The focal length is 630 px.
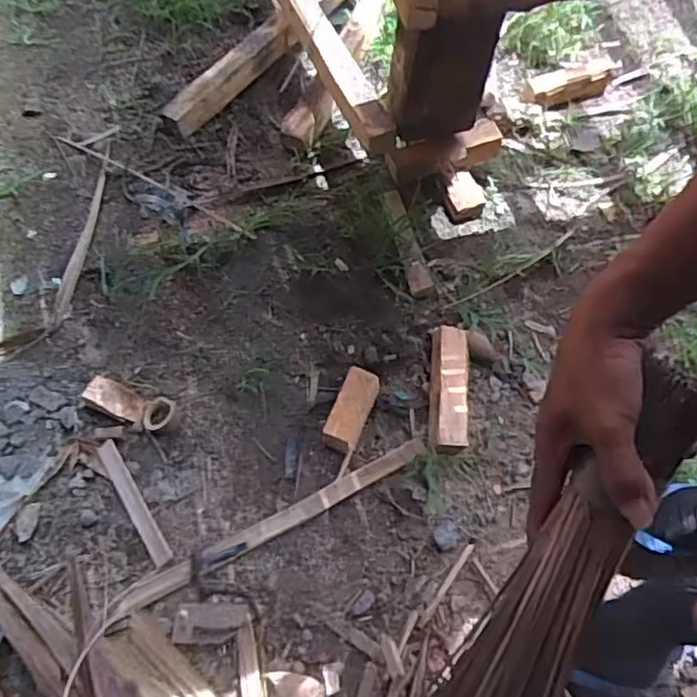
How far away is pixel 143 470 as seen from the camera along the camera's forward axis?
86.4cm

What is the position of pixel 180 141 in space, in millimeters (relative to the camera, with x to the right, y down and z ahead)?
(-316, -391, 1196)

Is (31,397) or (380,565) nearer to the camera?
(380,565)

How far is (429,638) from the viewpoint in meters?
0.765

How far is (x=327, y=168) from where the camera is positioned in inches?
46.10

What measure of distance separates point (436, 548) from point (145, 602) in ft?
1.203

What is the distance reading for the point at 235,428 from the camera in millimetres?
901

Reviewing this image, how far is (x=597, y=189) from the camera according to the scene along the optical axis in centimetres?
115.2

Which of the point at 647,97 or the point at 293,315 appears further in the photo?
the point at 647,97

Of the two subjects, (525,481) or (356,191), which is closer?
(525,481)

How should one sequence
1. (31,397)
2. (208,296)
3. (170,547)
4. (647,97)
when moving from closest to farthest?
1. (170,547)
2. (31,397)
3. (208,296)
4. (647,97)

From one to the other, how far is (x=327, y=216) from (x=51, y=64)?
69.1cm

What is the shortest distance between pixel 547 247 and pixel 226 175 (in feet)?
1.950

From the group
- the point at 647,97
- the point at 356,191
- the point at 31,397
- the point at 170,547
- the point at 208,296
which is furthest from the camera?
the point at 647,97

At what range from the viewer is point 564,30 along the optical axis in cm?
136.7

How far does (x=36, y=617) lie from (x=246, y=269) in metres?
0.579

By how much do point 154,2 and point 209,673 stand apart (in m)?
1.299

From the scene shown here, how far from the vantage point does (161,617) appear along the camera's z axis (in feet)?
2.509

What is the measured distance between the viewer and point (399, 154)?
1104 millimetres

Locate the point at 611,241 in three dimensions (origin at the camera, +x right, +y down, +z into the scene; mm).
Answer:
(456, -186, 1099)

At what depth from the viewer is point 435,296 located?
0.991 metres

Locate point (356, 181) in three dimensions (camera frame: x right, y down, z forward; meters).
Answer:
(0.015, -0.302, 1.146)

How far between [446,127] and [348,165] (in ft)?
0.648
